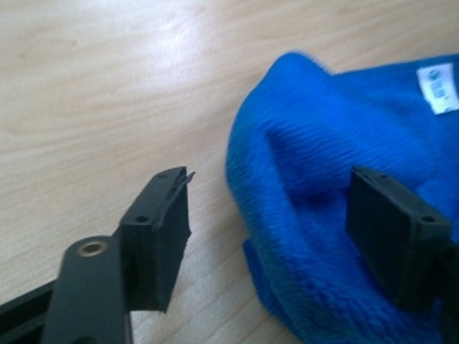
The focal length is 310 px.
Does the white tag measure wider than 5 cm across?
No

